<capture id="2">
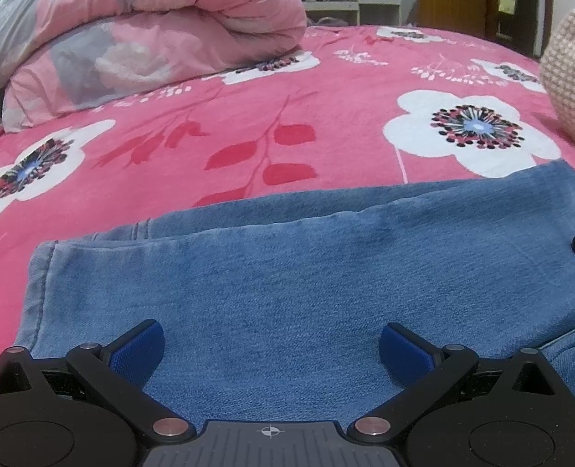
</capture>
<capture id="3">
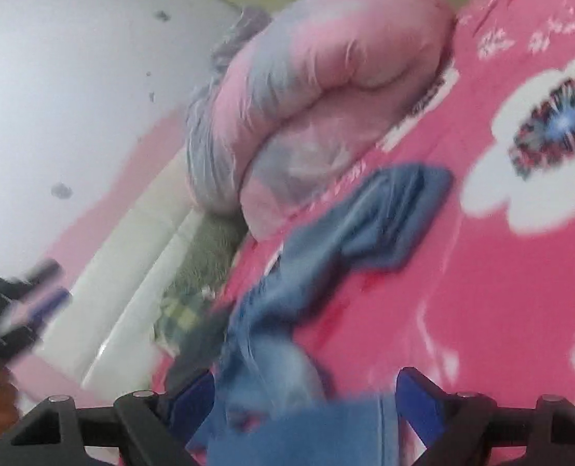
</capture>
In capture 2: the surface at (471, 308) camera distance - 6 inches
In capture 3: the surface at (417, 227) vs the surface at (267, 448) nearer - The surface at (267, 448)
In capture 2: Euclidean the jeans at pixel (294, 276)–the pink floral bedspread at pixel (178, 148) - 10 inches
